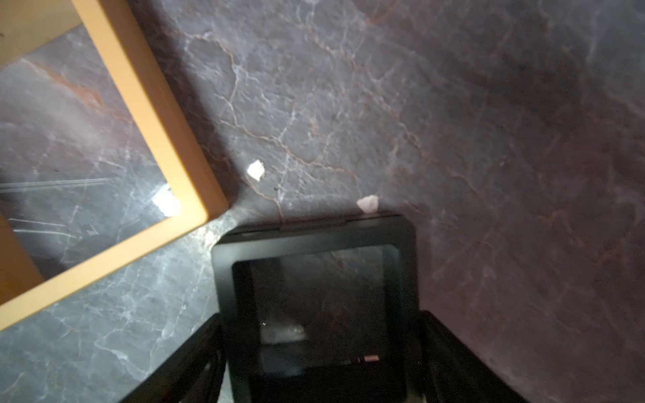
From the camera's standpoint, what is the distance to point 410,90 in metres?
0.09

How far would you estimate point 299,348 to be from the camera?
3.96 inches

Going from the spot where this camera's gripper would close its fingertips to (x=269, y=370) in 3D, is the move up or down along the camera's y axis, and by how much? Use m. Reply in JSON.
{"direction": "down", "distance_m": 0.022}

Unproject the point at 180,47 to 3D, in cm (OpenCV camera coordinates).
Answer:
(-5.2, -5.3, 8.6)

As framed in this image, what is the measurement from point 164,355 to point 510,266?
0.16 meters

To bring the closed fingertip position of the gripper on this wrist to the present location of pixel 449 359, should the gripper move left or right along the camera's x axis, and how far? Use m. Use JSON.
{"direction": "right", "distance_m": 0.042}

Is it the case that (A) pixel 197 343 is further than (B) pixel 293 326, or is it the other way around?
(B) pixel 293 326

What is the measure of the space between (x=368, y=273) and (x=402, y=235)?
0.03 meters

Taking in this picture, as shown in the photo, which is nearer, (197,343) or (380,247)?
(197,343)

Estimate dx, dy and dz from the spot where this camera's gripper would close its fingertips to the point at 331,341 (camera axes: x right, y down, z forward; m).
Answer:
(0.005, 0.009, 0.006)

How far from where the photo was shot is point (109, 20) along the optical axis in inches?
2.69

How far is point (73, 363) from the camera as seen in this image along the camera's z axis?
98mm

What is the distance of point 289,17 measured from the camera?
3.40 inches

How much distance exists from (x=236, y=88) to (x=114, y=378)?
0.423 feet

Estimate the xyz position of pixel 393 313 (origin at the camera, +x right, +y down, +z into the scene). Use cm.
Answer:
(3.0, 4.3, 9.1)

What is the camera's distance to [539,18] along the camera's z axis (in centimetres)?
8.9

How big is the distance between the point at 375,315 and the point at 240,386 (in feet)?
0.19

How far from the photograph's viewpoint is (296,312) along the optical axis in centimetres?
9.9

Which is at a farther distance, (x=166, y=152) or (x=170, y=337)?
(x=170, y=337)

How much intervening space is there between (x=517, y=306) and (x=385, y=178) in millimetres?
83

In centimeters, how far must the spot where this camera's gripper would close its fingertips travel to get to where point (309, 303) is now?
0.9

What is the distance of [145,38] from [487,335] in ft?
0.61

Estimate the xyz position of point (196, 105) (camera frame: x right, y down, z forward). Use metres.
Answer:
(-0.048, -0.034, 0.089)

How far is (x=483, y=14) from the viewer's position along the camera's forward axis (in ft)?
0.29

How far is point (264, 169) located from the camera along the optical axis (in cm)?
9.2
